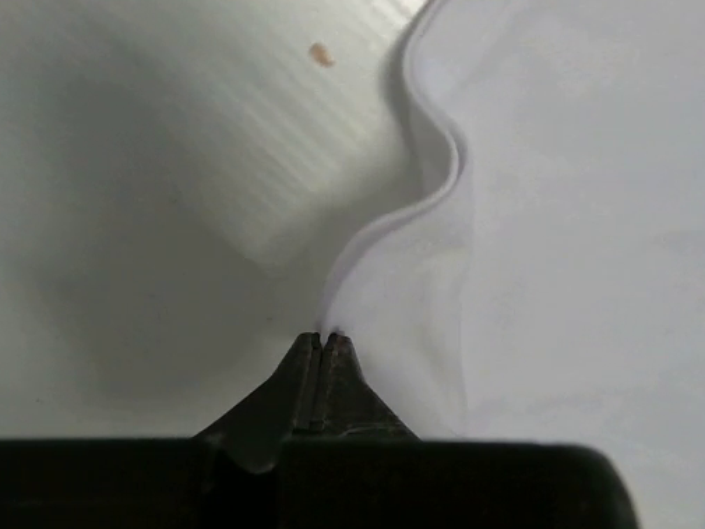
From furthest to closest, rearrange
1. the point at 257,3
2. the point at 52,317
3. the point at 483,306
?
the point at 483,306 → the point at 52,317 → the point at 257,3

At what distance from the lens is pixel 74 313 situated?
0.16m

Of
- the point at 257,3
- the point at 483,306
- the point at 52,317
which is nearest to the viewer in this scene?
the point at 257,3

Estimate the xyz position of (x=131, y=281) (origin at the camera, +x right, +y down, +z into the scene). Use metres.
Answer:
(-0.064, 0.005, 0.157)

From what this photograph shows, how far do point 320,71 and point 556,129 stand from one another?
0.225 ft

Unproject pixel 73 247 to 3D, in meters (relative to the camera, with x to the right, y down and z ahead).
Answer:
(-0.077, -0.005, 0.149)

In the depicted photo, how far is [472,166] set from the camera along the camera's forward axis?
0.16 m

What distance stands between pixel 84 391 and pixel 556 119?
0.540ft

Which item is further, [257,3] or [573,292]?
[573,292]

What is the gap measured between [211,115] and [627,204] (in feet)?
0.42

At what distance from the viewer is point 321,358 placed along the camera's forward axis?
0.12 metres

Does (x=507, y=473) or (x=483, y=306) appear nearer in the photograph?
(x=507, y=473)

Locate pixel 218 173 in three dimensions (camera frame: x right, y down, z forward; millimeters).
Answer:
(-36, -24, 146)

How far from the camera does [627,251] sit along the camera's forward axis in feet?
0.59

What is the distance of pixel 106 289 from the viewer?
156mm

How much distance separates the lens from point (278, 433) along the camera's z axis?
0.265 ft

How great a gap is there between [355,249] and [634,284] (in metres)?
0.10

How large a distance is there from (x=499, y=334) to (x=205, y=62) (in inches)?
4.92

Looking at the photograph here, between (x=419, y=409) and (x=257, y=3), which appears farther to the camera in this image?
(x=419, y=409)

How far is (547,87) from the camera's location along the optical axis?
15.0 cm

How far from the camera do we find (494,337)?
188 mm

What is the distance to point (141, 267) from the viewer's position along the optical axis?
0.15m

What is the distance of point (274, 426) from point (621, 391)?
0.572 feet
